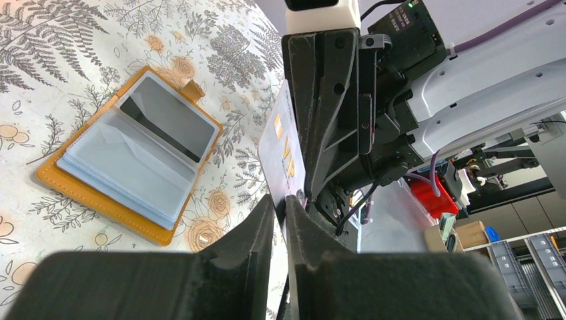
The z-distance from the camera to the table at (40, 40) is 0.230 m.
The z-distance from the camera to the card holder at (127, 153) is 0.231 m.
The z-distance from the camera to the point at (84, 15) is 0.270 m.
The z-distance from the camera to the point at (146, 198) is 0.229 m.
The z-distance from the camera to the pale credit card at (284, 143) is 0.144 m.
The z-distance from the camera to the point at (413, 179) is 0.828 m.
